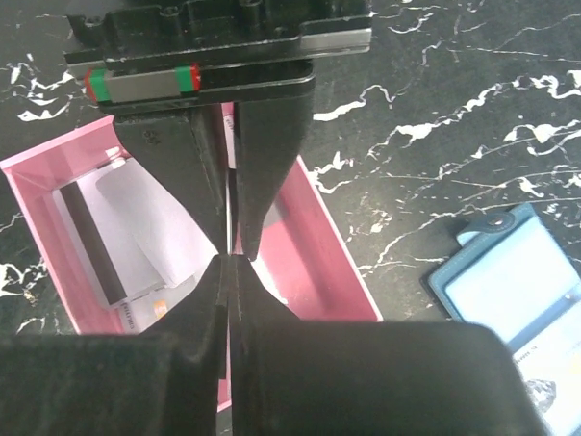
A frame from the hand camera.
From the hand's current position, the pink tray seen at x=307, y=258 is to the right.
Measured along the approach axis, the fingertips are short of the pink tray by 7.9 cm.
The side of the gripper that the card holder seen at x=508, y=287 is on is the right.
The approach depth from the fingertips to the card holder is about 6.6 cm.
